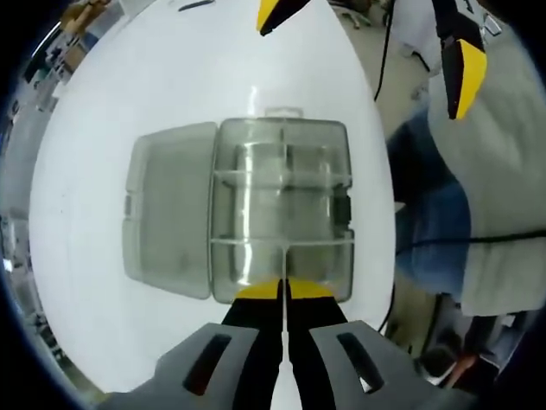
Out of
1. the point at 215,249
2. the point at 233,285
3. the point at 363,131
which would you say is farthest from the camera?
the point at 363,131

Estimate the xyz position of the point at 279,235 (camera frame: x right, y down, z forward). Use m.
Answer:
(0.006, 0.031, 0.185)

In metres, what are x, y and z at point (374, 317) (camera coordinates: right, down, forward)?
(0.126, 0.144, 0.173)

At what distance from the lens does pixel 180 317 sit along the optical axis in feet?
0.566

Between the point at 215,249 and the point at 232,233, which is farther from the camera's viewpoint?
the point at 232,233

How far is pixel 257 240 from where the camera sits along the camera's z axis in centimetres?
18.5

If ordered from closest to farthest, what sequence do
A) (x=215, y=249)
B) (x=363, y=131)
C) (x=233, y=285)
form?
(x=215, y=249) < (x=233, y=285) < (x=363, y=131)

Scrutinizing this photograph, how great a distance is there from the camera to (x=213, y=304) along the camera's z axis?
0.176 meters

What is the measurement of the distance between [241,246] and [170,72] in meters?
0.305

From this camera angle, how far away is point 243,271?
181mm

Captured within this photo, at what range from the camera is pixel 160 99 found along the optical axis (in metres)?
0.207

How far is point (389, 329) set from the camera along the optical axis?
81.5cm

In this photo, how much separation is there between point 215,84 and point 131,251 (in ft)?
0.790

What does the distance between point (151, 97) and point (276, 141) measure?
22.6cm

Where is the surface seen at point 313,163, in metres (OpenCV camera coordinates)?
(0.044, -0.046, 0.193)

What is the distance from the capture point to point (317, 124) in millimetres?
154

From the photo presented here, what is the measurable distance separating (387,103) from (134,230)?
1561 mm

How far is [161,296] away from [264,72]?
1.077 ft

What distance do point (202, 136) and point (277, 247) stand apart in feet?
0.451

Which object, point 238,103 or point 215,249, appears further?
point 238,103

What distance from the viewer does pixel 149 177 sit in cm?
17.8

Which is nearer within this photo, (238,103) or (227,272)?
(227,272)

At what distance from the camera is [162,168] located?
179mm
